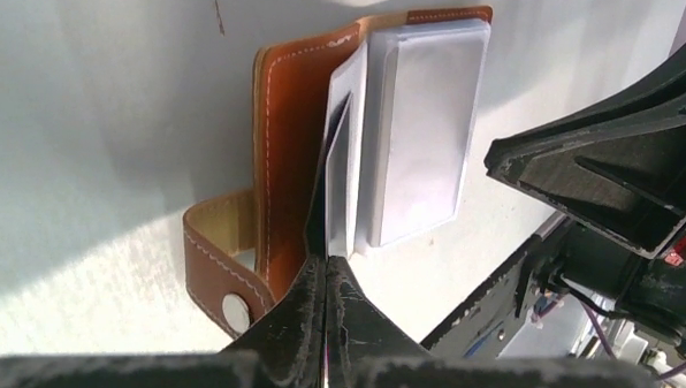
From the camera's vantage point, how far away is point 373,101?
0.189m

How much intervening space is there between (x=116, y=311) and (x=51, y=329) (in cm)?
1.9

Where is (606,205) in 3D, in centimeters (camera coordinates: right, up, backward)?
(12.2, -0.5, -23.1)

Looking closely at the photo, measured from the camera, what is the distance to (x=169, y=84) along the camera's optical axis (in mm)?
134

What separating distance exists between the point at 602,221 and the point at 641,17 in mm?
327

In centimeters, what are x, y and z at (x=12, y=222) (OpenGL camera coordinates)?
(-7.9, -0.7, -11.6)

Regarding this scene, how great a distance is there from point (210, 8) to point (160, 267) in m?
0.079

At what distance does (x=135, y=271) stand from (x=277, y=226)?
0.153ft

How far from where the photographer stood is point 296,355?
7.6cm

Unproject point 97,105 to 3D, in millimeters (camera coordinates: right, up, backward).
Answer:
(-61, 22, -121)

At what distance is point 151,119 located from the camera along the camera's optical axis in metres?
0.133

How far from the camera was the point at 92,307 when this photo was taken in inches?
5.51

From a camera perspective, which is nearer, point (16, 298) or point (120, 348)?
point (16, 298)

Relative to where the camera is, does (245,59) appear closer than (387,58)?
Yes

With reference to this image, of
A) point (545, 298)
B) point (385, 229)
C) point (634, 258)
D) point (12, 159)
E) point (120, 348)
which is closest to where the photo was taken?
point (12, 159)

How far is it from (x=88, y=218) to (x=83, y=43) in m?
0.045

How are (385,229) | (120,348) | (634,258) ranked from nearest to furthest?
1. (120,348)
2. (385,229)
3. (634,258)

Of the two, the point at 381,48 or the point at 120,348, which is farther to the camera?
the point at 381,48

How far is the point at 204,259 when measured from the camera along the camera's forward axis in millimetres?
144

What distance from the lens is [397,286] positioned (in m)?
0.284

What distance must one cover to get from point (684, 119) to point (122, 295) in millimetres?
222

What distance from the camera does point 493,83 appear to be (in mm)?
280

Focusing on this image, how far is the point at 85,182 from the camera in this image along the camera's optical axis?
0.126m
